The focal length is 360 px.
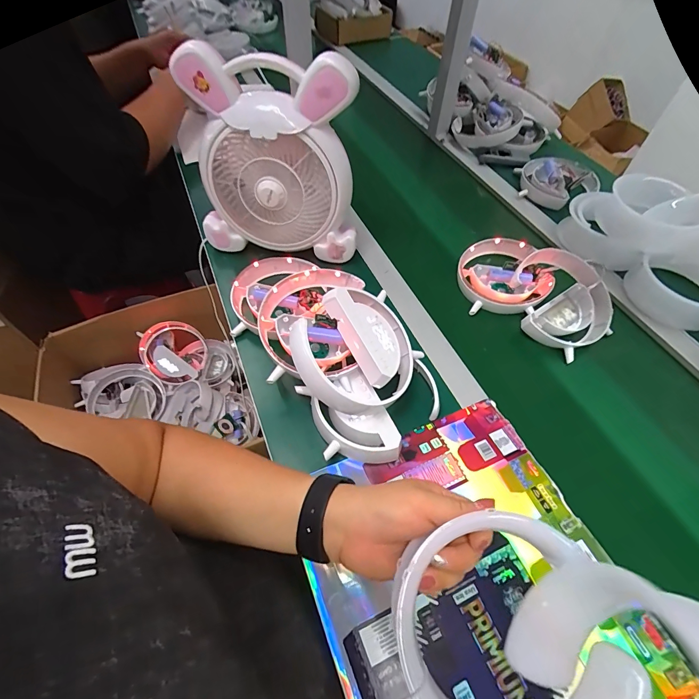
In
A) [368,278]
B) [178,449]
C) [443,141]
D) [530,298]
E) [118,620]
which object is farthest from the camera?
[443,141]

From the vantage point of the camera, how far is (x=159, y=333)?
3.308ft

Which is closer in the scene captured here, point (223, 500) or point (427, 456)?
point (223, 500)

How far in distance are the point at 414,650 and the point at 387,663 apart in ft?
0.45

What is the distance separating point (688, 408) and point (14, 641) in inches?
34.00

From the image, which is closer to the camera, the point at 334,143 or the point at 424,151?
the point at 334,143

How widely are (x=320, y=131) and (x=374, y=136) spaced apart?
1.050ft

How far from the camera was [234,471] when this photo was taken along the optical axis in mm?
330

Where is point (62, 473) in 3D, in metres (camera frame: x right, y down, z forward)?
(-0.155, 0.067, 0.196)

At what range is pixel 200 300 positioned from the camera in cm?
97.5

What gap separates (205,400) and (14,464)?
0.83 m

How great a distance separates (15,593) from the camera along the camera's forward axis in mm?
151

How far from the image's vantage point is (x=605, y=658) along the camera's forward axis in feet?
0.77

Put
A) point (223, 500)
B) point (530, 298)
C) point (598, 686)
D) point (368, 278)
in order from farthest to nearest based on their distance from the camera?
1. point (368, 278)
2. point (530, 298)
3. point (223, 500)
4. point (598, 686)

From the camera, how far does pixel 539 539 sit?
0.24m

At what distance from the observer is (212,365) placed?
104.5 cm

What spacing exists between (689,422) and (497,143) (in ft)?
2.16

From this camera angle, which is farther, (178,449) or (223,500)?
(178,449)

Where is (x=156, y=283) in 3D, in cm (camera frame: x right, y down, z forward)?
(-60.9, -20.9, 114.4)

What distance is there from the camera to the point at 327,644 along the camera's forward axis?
0.34m

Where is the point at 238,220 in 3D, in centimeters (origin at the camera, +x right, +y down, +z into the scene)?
(-18.3, -21.3, 59.7)

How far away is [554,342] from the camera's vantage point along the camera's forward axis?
20.92 inches

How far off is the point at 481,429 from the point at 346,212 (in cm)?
37.2
